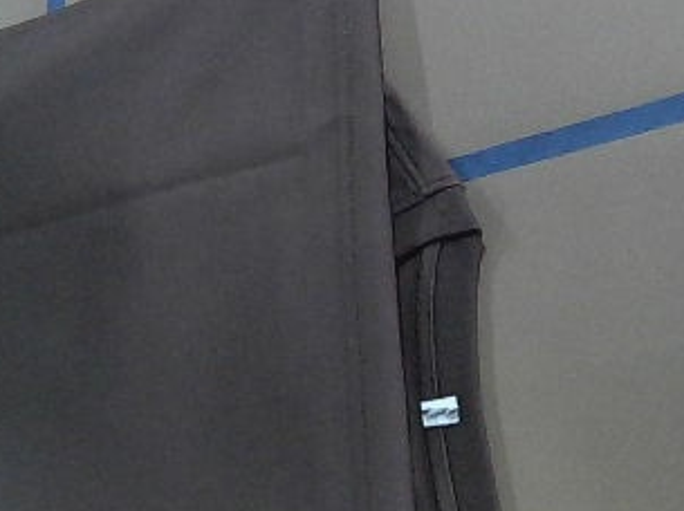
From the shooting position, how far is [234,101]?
1.398 ft

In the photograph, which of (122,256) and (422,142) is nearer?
(422,142)

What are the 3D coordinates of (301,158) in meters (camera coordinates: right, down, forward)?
(-0.015, -0.038, 0.405)

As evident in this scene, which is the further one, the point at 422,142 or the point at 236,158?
the point at 236,158

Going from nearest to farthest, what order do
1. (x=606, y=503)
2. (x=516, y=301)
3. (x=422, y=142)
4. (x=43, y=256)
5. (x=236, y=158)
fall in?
1. (x=606, y=503)
2. (x=516, y=301)
3. (x=422, y=142)
4. (x=236, y=158)
5. (x=43, y=256)

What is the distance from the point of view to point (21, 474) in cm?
42.7

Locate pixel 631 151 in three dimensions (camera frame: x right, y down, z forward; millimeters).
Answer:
(98, -35, 350)

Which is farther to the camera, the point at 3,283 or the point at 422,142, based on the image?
the point at 3,283

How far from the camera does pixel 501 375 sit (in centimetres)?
35.0

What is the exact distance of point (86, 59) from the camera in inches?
18.39

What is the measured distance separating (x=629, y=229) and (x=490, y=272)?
0.163 ft

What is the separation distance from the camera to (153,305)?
0.419 meters

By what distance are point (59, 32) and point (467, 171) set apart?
0.213 m

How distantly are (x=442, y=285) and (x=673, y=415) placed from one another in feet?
0.299

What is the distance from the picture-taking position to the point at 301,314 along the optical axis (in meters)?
0.388

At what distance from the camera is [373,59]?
402 mm

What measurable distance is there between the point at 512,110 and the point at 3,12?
259 mm

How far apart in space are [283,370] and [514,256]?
0.314ft

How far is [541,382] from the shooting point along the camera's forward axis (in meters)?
0.344

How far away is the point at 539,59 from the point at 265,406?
0.527 feet

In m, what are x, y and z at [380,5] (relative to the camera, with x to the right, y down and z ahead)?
(0.015, -0.096, 0.407)

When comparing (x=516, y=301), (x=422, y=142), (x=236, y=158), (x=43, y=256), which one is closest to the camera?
(x=516, y=301)

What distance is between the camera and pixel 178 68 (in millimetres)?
443
